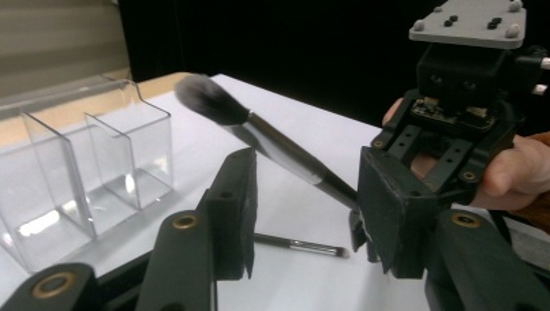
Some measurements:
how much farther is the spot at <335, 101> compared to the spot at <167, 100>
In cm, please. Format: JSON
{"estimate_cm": 57.8}
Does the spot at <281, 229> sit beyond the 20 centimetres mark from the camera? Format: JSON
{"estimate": true}
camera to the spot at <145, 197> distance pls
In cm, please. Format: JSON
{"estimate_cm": 27.0}
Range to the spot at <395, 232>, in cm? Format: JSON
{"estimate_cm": 7.5}
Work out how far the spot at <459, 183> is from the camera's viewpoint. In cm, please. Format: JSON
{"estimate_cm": 16.0}
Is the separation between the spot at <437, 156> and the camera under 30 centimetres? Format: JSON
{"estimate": true}
